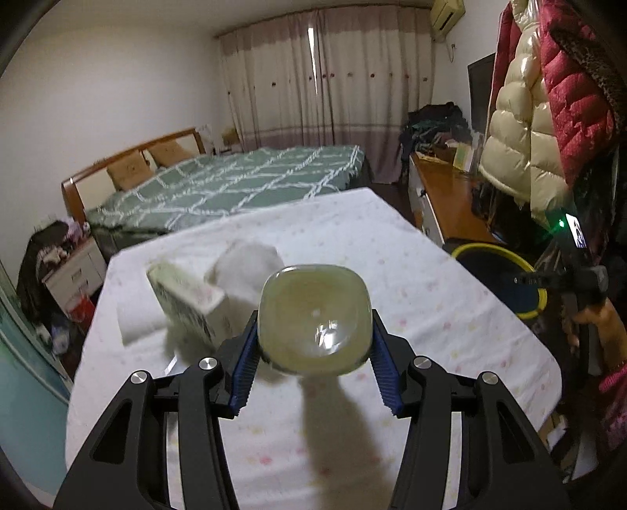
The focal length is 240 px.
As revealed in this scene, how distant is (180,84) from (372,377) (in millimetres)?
3432

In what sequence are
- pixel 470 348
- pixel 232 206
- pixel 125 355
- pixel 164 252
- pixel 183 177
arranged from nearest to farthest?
1. pixel 470 348
2. pixel 125 355
3. pixel 164 252
4. pixel 232 206
5. pixel 183 177

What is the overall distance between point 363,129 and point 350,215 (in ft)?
8.80

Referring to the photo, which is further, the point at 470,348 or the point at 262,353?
the point at 470,348

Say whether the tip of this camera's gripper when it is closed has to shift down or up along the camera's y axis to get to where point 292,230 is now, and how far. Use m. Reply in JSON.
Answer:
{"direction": "up", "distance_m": 0.088}

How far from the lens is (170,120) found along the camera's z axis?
2.16m

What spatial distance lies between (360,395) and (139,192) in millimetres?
2120

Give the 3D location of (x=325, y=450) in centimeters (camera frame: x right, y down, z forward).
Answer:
(1.2, 15.5, 14.9)

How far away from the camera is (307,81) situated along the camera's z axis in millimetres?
2449

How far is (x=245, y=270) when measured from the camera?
24.0cm

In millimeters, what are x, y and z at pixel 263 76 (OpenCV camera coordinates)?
(-636, -2441, 2512)

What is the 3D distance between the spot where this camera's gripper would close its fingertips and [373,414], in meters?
0.12

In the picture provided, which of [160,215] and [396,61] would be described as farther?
[396,61]

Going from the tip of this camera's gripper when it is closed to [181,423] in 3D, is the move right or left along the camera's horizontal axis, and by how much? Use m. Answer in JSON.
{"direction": "left", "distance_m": 0.032}

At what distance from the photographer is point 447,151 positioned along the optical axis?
1561mm

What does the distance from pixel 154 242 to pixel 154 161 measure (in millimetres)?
2289

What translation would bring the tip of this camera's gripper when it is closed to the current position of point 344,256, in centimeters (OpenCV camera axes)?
(5.2, -3.8, 24.3)

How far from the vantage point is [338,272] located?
11.3 cm

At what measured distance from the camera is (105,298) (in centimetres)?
32.9

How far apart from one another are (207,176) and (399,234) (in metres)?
1.78

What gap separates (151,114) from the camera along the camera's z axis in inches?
74.18

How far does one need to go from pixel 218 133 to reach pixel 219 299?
3603mm

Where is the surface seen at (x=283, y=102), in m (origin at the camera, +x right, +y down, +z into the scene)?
(-0.361, -2.046, 2.680)

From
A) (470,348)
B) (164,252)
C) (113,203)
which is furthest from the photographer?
(113,203)

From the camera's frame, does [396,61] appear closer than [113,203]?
No

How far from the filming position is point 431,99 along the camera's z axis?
7.378ft

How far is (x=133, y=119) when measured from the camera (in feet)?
5.55
